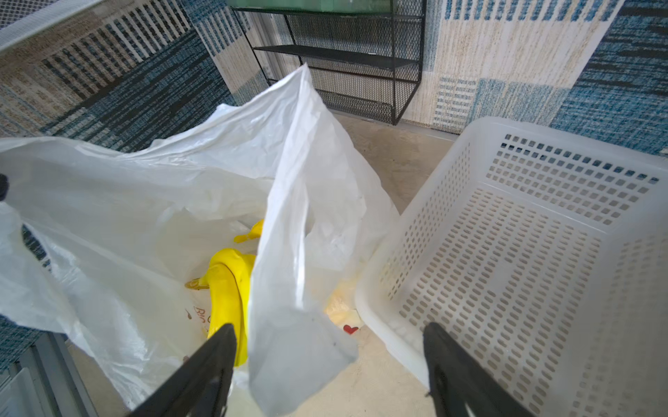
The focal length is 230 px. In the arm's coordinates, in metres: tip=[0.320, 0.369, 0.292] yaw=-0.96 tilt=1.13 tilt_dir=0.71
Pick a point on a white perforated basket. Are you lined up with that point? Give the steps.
White perforated basket: at (505, 270)
Spot straight below the gripper: (342, 350)
Error right in the picture ≈ 0.208 m
Error up in the picture ≈ 0.126 m
Picture right, in the arm's axes = (cos(yaw), sin(yaw)) = (cos(-0.96), sin(-0.96)) = (0.574, -0.819)
Picture up, in the arm's axes = (-sin(yaw), cos(yaw)) = (0.819, 0.574)
Move = error right × picture right + error up × picture up = 0.208 × (0.574, -0.819) + 0.126 × (0.819, 0.574) = (0.223, -0.098) m
New position = tip + move = (0.320, 0.369) + (0.223, -0.098) = (0.543, 0.271) m
Length of the move = √(0.223² + (-0.098)²) = 0.244 m
Lined up (within 0.02 m)? 0.244 ≥ 0.02, so no
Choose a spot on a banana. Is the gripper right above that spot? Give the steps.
Banana: at (227, 289)
Spot straight below the gripper: (342, 350)
Error right in the picture ≈ -0.165 m
Error up in the picture ≈ 0.084 m
Picture right, in the arm's axes = (cos(yaw), sin(yaw)) = (cos(-0.96), sin(-0.96)) = (0.574, -0.819)
Picture up, in the arm's axes = (-sin(yaw), cos(yaw)) = (0.819, 0.574)
Move = error right × picture right + error up × picture up = -0.165 × (0.574, -0.819) + 0.084 × (0.819, 0.574) = (-0.026, 0.183) m
New position = tip + move = (0.320, 0.369) + (-0.026, 0.183) = (0.294, 0.552) m
Length of the move = √((-0.026)² + 0.183²) = 0.185 m
Lined up (within 0.02 m)? 0.185 ≥ 0.02, so no
